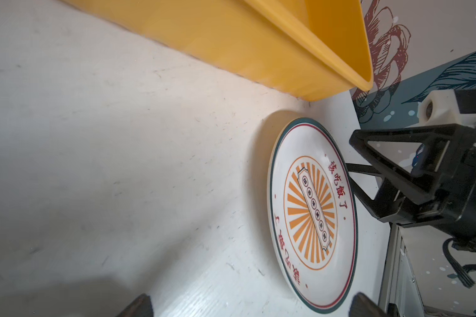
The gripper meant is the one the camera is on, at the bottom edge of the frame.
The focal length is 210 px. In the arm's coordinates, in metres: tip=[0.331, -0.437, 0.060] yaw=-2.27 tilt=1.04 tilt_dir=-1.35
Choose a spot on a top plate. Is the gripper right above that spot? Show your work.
Top plate: at (311, 198)
Going straight down, the gripper lands at: (193, 292)
Error right in the picture ~ 0.132 m
Error up in the picture ~ 0.071 m
Picture right, in the arm's axes = (cos(yaw), sin(yaw)) = (cos(-2.27), sin(-2.27)) = (-0.644, -0.765)
Picture up, in the arm's axes = (-sin(yaw), cos(yaw)) = (0.765, -0.644)
Move = error right * picture right + error up * picture up = 0.132 * (-0.644, -0.765) + 0.071 * (0.765, -0.644) = (-0.031, -0.147) m
Target = tip + move = (0.331, -0.437) + (-0.031, -0.147) = (0.300, -0.584) m
Distance to move = sqrt((-0.031)**2 + (-0.147)**2) = 0.150 m
Lined up (within 0.02 m)? 0.150 >= 0.02, so no
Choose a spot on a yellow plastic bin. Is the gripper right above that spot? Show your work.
Yellow plastic bin: at (292, 43)
Going straight down, the gripper lands at: (193, 292)
Error right in the picture ~ 0.010 m
Error up in the picture ~ 0.128 m
Picture right, in the arm's axes = (cos(yaw), sin(yaw)) = (cos(-2.27), sin(-2.27)) = (-0.644, -0.765)
Picture up, in the arm's axes = (-sin(yaw), cos(yaw)) = (0.765, -0.644)
Move = error right * picture right + error up * picture up = 0.010 * (-0.644, -0.765) + 0.128 * (0.765, -0.644) = (0.091, -0.090) m
Target = tip + move = (0.331, -0.437) + (0.091, -0.090) = (0.422, -0.527) m
Distance to move = sqrt(0.091**2 + (-0.090)**2) = 0.128 m
Lined up (within 0.02 m)? 0.128 >= 0.02, so no
